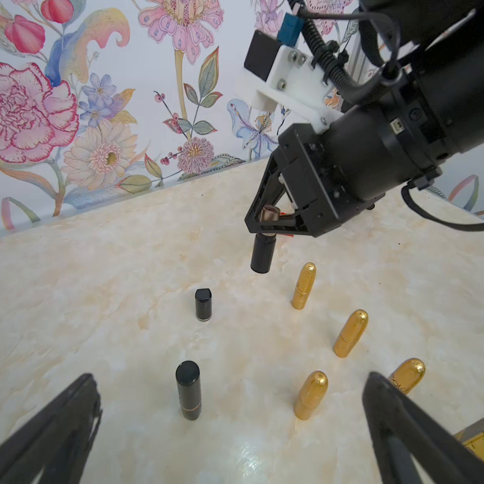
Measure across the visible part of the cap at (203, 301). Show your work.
Actual span ~ 4.2 cm
Endpoints: (203, 288), (203, 321)
Span in pixels = 321 - 288 = 33 px
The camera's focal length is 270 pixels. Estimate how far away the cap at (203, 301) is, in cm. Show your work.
Depth = focal length * actual span / span in pixels = 270 * 4.2 / 33 = 34.4 cm
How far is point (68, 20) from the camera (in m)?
0.377
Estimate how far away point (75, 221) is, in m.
0.475
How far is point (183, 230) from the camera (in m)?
0.474
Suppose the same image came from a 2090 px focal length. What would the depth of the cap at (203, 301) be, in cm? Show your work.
Depth = focal length * actual span / span in pixels = 2090 * 4.2 / 33 = 266.0 cm
